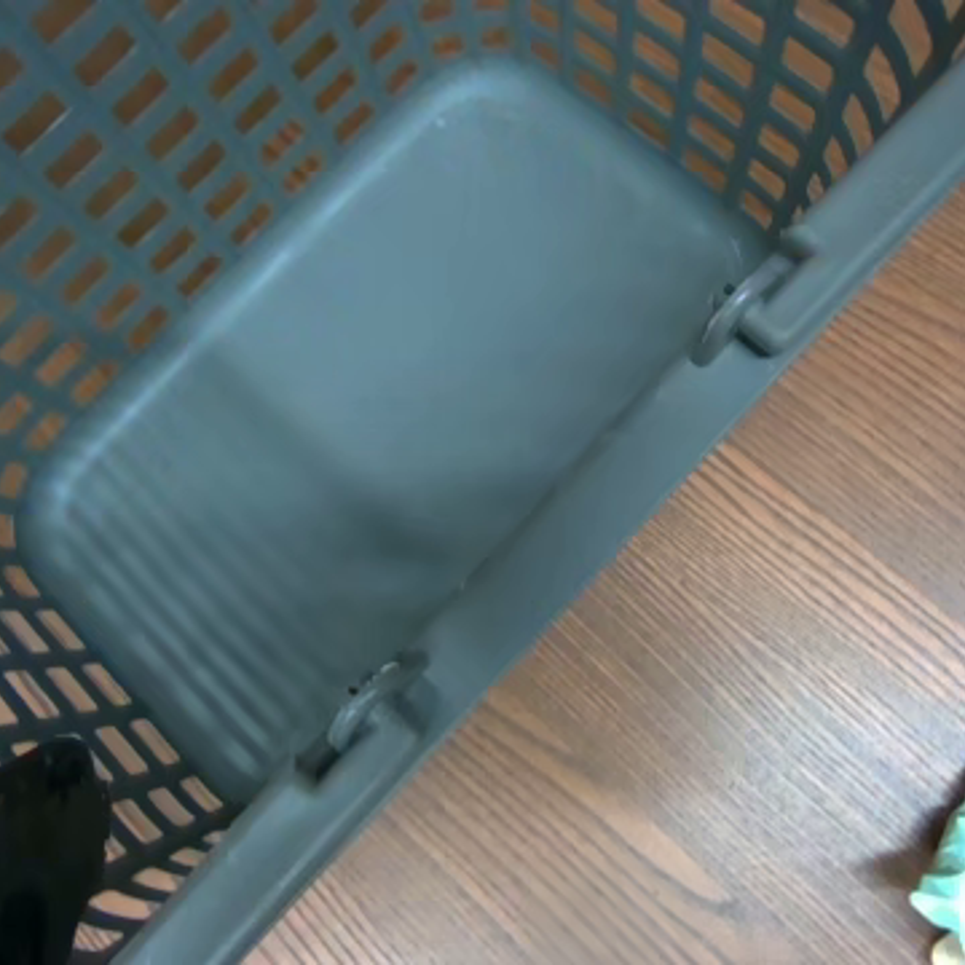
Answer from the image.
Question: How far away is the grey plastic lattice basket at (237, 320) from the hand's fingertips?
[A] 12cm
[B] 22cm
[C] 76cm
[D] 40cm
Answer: [D]

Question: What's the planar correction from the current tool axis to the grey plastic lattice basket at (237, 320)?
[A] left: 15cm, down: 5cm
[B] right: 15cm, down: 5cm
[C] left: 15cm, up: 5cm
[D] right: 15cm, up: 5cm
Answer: [A]

